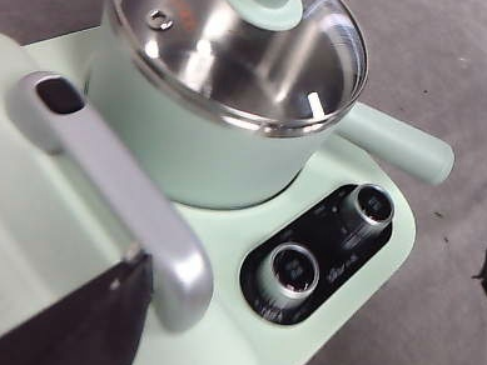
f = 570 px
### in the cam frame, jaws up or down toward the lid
up

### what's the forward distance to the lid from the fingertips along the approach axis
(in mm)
202

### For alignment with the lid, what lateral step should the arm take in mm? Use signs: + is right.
-49

